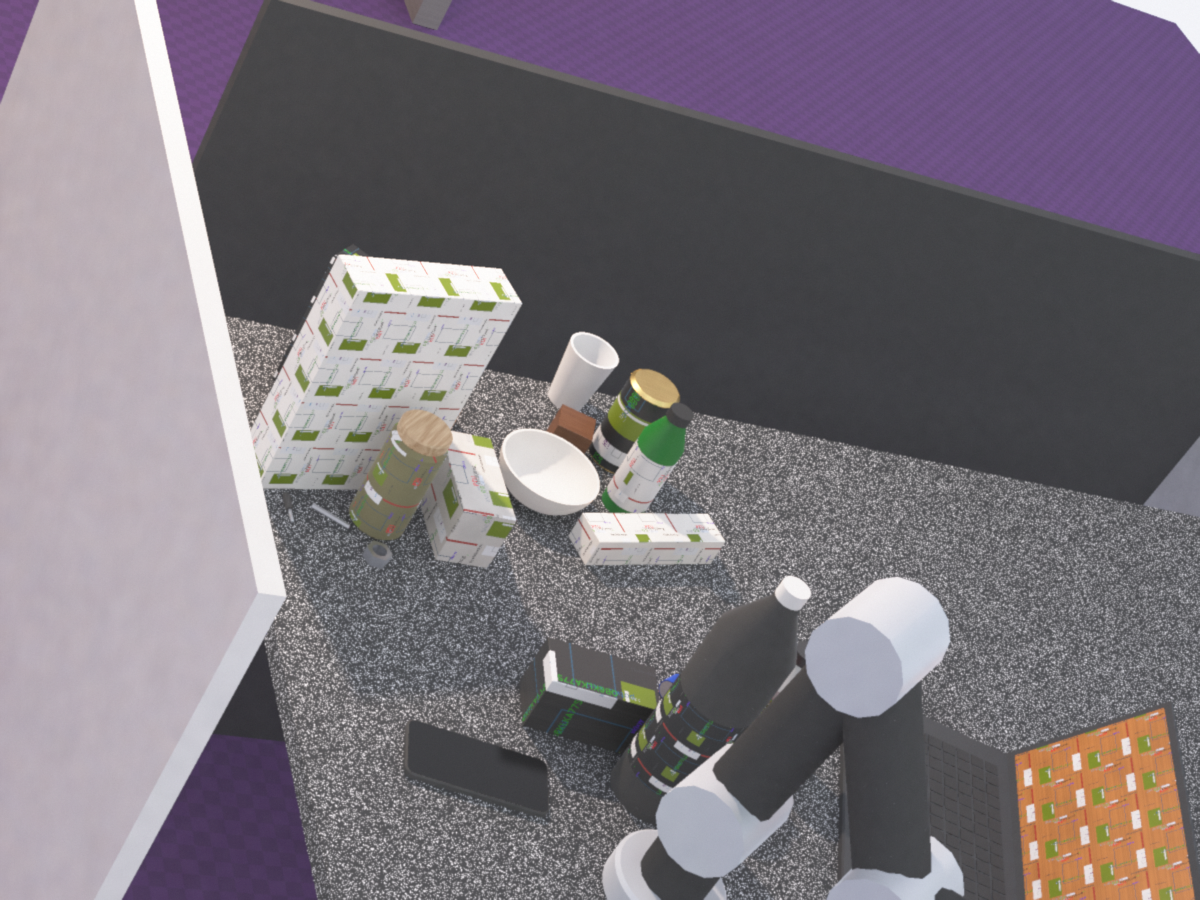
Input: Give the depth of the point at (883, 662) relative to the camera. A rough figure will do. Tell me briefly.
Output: About 1.9 m.
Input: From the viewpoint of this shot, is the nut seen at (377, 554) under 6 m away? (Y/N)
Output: Y
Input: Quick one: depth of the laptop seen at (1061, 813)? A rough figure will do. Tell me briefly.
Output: It's roughly 2.5 m from the lens.
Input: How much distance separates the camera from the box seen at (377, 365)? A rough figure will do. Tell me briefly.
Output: The camera is 2.3 m from the box seen at (377, 365).
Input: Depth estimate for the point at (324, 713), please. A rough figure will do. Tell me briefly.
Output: 2.2 m.
